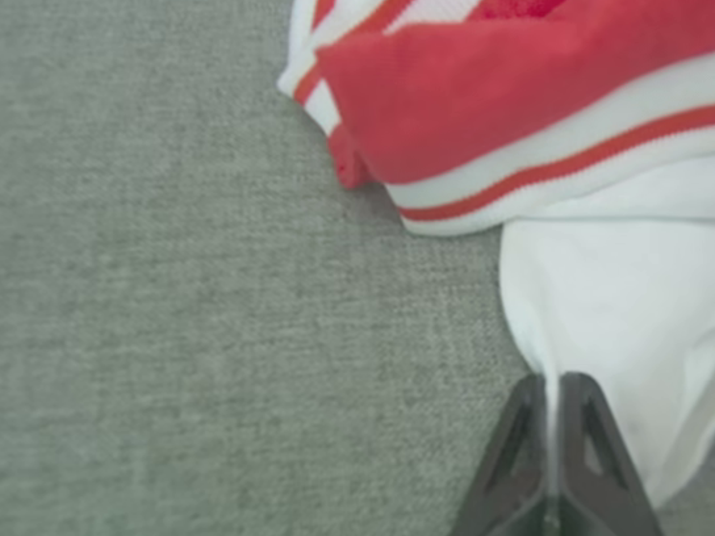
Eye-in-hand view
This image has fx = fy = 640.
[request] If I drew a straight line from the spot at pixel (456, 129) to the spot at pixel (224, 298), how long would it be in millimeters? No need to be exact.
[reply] Approximately 48 millimetres
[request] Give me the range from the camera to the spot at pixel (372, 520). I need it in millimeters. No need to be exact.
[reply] Approximately 92 millimetres
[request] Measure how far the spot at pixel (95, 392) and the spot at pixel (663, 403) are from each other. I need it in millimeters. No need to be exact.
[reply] Approximately 89 millimetres
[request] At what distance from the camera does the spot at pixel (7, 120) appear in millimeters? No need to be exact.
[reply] Approximately 149 millimetres
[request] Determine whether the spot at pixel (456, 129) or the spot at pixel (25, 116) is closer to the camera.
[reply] The spot at pixel (456, 129)
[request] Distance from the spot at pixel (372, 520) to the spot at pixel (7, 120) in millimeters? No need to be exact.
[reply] Approximately 109 millimetres
